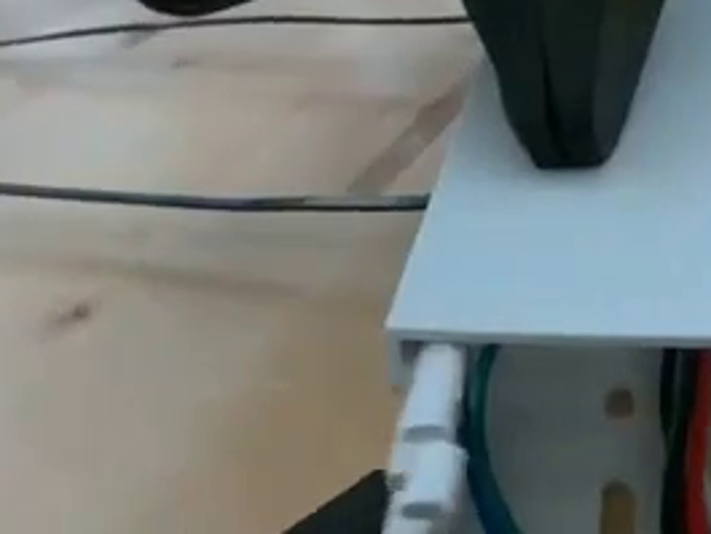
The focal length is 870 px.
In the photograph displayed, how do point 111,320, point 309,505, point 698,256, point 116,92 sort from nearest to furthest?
1. point 698,256
2. point 309,505
3. point 111,320
4. point 116,92

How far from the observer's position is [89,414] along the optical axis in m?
0.16

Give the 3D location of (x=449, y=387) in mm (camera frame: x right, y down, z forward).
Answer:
(9, 12, 86)

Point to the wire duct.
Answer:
(629,218)

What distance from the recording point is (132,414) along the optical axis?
16.2cm

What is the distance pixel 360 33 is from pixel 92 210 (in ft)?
0.40

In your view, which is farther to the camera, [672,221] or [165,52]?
[165,52]

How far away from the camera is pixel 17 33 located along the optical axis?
0.34m

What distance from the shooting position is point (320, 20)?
1.051 feet

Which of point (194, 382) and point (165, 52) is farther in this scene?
point (165, 52)

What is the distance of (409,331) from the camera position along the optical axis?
9.1 cm

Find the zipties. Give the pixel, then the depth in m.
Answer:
(76, 194), 0.230 m

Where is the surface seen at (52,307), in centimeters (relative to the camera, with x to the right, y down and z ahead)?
(-6.0, 0.9, 19.3)

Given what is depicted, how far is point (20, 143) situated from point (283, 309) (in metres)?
0.12

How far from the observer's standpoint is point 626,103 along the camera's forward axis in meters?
0.12

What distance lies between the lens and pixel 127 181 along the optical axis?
0.23 meters

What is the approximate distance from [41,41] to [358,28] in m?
0.11

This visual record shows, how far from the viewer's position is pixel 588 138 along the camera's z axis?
0.363ft

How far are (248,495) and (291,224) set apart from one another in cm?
8.2
